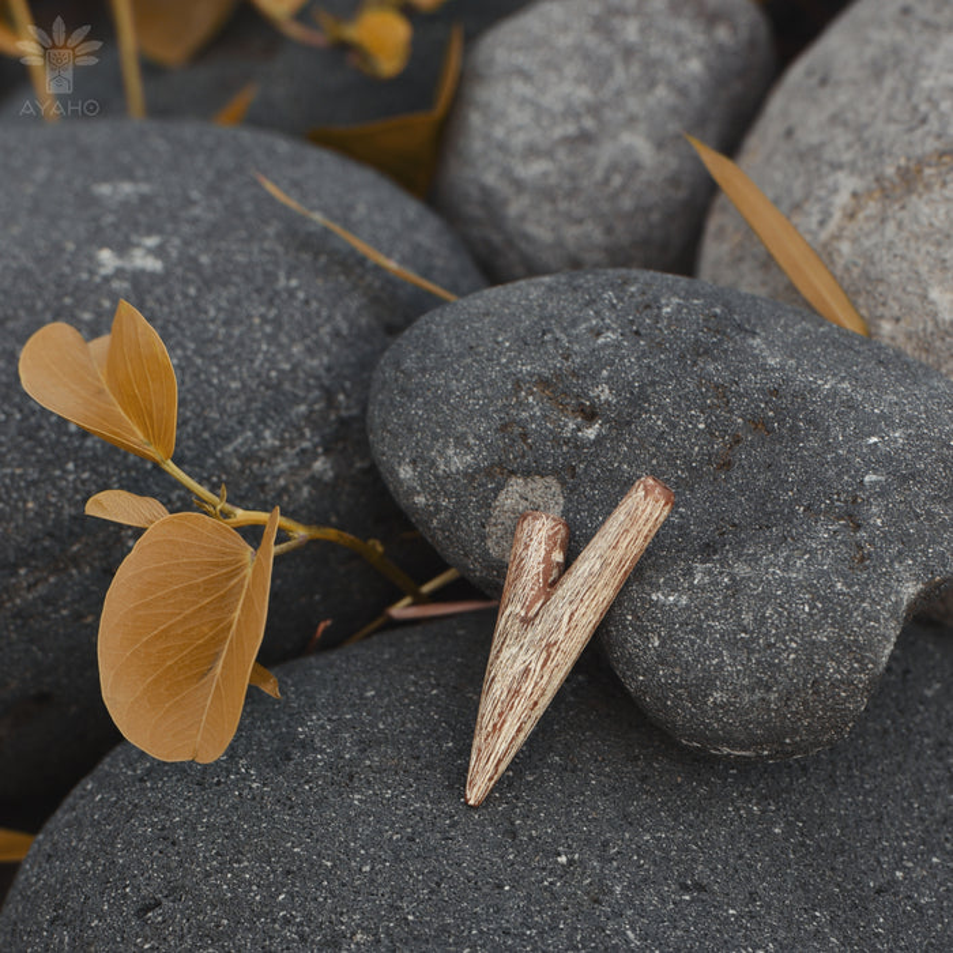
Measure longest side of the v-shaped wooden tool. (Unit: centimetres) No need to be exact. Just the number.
9
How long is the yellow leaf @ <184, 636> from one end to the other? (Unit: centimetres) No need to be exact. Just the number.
6
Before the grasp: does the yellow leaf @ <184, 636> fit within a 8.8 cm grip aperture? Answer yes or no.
Yes
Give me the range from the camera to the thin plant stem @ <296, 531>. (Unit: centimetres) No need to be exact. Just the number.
35
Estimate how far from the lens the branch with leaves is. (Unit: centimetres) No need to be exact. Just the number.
33
